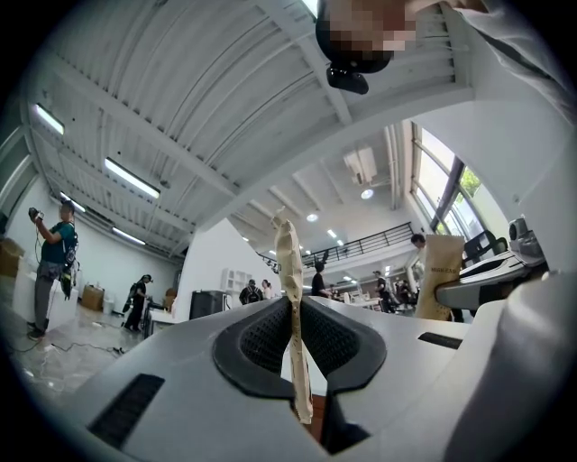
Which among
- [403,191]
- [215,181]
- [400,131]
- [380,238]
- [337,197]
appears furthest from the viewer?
[337,197]

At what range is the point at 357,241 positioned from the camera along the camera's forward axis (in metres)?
6.162

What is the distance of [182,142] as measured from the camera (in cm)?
132.0

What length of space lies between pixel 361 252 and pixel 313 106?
637.4cm

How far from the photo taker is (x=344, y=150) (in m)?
4.384

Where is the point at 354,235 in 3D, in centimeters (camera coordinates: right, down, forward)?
(316.8, 22.7, 648.1)

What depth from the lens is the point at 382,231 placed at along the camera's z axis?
18.810 ft

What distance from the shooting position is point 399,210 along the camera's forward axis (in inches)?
215.97

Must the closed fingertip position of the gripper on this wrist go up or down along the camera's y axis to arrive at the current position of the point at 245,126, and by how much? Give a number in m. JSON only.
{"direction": "up", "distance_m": 1.265}

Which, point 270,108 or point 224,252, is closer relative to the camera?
point 270,108

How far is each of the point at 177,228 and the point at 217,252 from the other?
4.294 feet

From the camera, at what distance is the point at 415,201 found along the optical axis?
4.315 metres

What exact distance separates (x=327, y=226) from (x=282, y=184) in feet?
11.045

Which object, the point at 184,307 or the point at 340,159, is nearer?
the point at 184,307

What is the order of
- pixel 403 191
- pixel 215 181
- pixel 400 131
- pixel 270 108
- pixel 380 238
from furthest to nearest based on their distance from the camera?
pixel 380 238 > pixel 403 191 > pixel 400 131 > pixel 215 181 > pixel 270 108

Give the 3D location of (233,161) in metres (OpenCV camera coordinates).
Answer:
(-0.818, -0.974, 1.706)

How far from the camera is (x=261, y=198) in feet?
22.160

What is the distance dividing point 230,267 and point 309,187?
187.46 inches

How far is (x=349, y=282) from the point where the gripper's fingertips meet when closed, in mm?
7948

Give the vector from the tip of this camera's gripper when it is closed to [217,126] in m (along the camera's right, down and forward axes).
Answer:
(-0.883, -1.287, 1.163)

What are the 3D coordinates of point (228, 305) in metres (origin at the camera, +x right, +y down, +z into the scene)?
(-1.208, 1.440, 2.294)

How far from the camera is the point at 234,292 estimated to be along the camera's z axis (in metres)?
3.581

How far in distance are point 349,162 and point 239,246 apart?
486.2 cm

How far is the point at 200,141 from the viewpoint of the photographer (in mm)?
1384

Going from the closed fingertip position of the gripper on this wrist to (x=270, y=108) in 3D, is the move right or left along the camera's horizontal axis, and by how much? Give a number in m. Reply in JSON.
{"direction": "left", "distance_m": 0.240}

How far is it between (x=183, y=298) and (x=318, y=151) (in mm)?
3221

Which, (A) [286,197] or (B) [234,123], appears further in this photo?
(A) [286,197]
